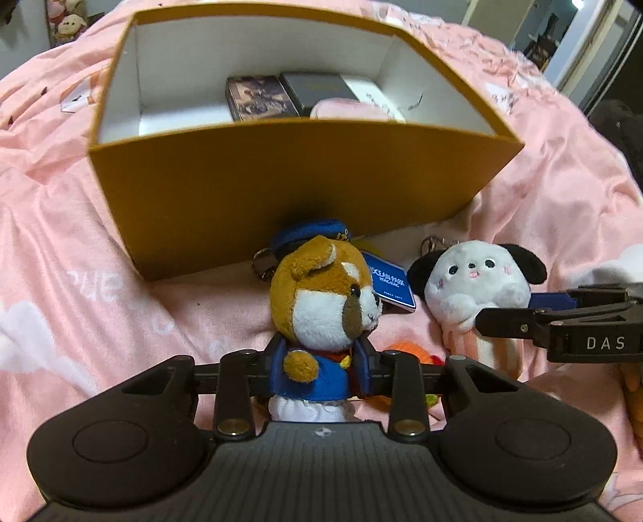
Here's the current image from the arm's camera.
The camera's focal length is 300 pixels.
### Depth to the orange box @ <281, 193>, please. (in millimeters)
About 150 mm from the camera.

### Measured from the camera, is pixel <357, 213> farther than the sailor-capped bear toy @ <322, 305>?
Yes

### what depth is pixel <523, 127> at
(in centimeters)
The depth is 27.1 cm.

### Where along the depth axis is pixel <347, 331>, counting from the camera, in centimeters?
That's 13.3 cm.

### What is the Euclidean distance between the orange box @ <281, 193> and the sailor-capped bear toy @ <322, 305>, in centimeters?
Somewhere around 6.1 cm.

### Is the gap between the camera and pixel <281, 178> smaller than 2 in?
No

